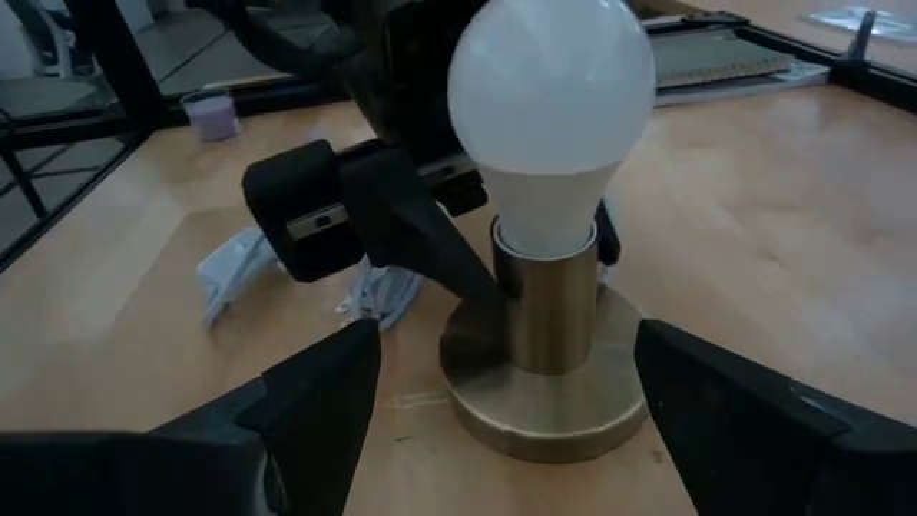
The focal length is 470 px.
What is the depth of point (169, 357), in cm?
24.5
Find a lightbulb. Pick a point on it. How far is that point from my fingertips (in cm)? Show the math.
Where the fingertips would meet: pixel (508, 341), depth ≈ 10.9 cm
Lightbulb: pixel (552, 72), depth ≈ 11.0 cm
Ahead = object depth − fingertip depth = 11.0 − 10.9 = 0.1 cm
Right of the fingertips ≈ 1.1 cm
Down from the fingertips ≈ -6.3 cm
Distance = √(ahead² + right² + down²) = √(0.1² + 1.1² + (-6.3)²) = 6.4 cm
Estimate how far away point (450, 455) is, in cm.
18.5
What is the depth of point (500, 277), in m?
0.171
